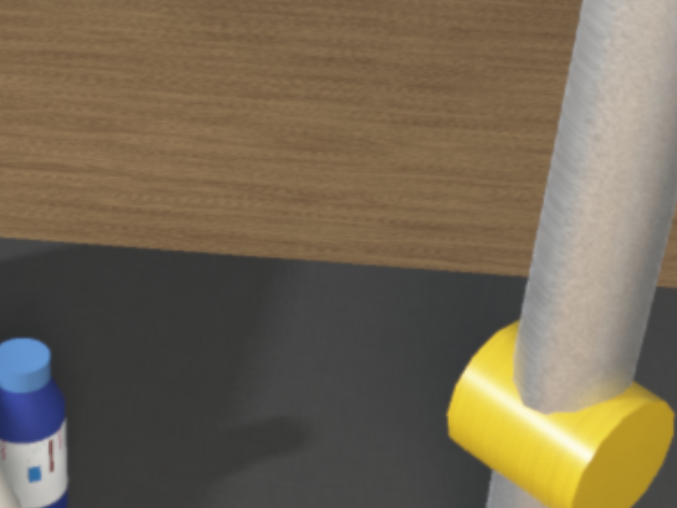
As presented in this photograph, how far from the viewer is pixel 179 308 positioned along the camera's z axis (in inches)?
46.07

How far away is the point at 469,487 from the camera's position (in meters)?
1.05

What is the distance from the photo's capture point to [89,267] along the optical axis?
120.1 centimetres

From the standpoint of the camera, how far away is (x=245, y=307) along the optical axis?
1.18 meters

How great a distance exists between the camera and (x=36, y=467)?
0.97 metres

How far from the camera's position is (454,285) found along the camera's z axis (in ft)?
3.98

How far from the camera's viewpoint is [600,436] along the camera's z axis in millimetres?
750

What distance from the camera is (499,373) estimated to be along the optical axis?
2.561 ft

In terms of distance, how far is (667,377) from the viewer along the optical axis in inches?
45.13
